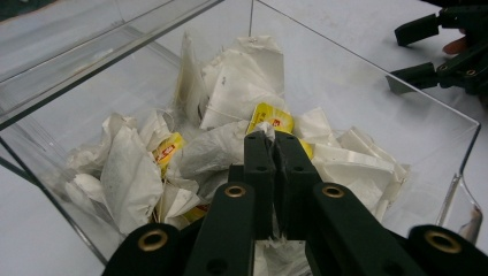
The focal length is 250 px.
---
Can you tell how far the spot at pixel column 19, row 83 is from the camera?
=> Around 23.3 cm.
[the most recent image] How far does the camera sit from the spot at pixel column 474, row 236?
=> About 17.9 cm.
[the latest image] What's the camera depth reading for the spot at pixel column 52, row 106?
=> About 22.0 cm from the camera.
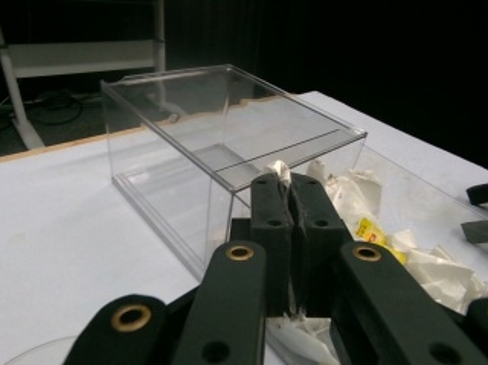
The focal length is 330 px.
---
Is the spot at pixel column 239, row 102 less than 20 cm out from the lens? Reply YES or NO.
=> NO.
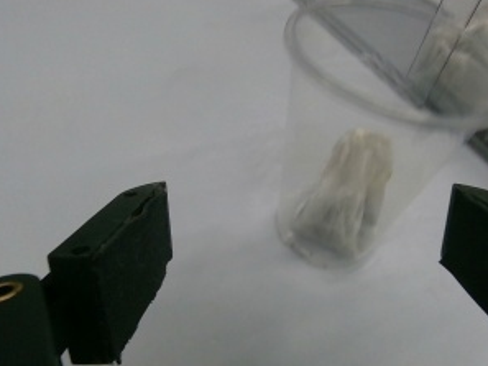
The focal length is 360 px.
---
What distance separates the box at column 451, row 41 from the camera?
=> 11.9 cm, roughly.
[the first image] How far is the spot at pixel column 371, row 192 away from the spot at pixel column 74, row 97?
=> About 25.1 cm.
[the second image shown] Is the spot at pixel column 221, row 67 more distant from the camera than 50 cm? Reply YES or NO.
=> NO.
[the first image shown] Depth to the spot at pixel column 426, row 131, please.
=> Roughly 23.3 cm from the viewpoint.
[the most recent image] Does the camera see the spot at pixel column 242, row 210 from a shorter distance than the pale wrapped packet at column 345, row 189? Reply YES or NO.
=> NO.
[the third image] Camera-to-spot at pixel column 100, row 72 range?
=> It's roughly 24.1 cm from the lens.
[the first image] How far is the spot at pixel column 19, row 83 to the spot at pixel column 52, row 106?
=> I get 4.8 cm.
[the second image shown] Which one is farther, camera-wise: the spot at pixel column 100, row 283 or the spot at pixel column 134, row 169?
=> That would be the spot at pixel column 134, row 169.
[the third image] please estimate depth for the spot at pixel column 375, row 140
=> Around 9.1 cm.
